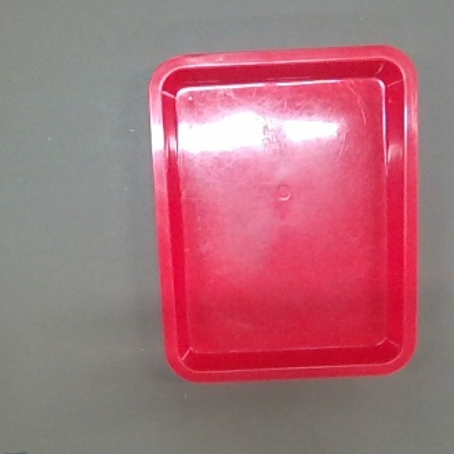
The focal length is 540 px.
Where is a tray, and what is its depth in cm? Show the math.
Position in the image: (286, 148)
Opposite edges: (281, 51), (295, 378)
Apparent size = √((295 - 281)² + (378 - 51)²) = 327 px
True size ≈ 32.8 cm
Distance = focal length · true size / apparent size = 540 · 32.8 / 327 = 54.2 cm
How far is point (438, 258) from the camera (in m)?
0.57
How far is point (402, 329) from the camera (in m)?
0.56
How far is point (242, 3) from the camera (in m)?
0.54
